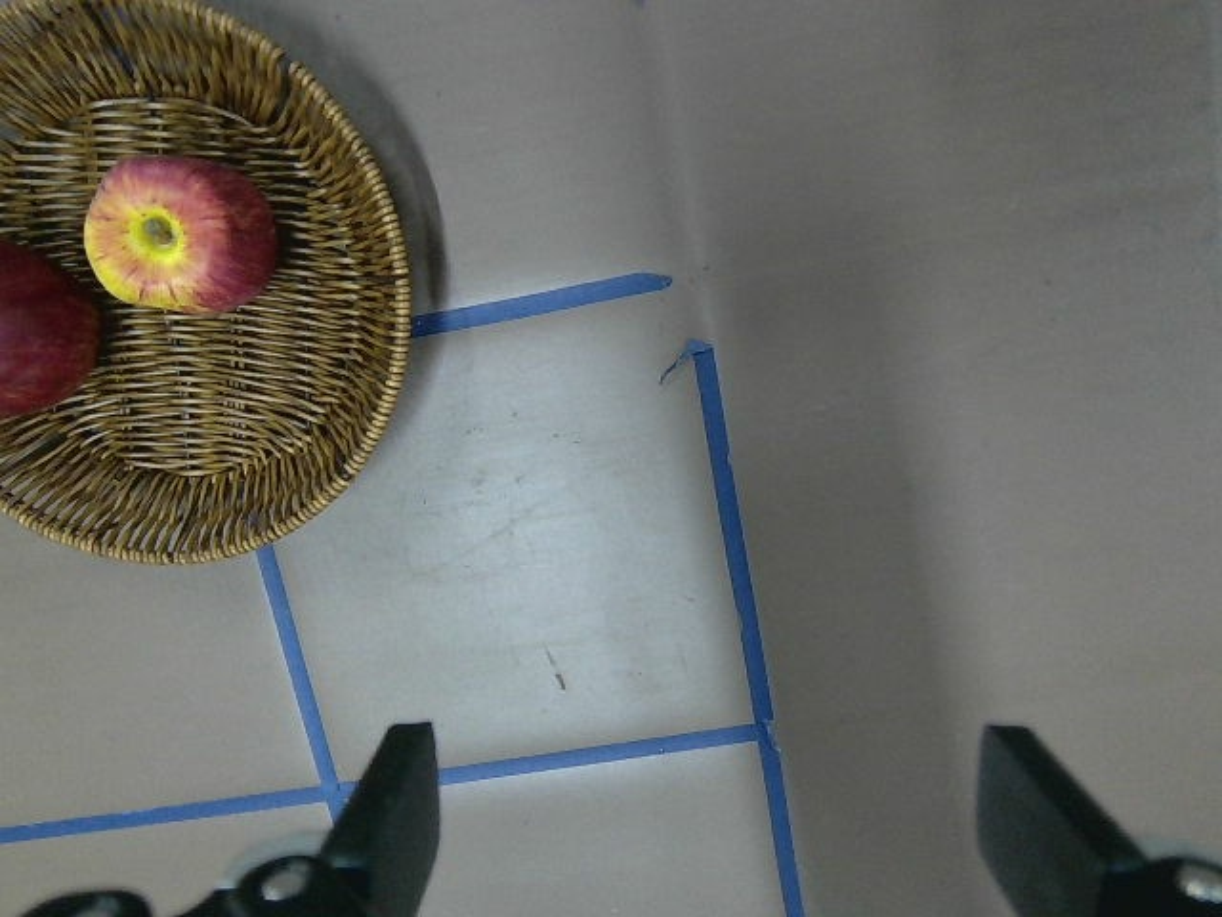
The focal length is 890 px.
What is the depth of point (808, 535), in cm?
44.4
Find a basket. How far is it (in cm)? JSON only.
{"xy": [214, 430], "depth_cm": 43.9}
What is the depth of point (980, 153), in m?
0.397
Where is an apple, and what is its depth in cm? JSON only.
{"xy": [180, 230], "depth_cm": 35.6}
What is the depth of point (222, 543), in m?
0.420
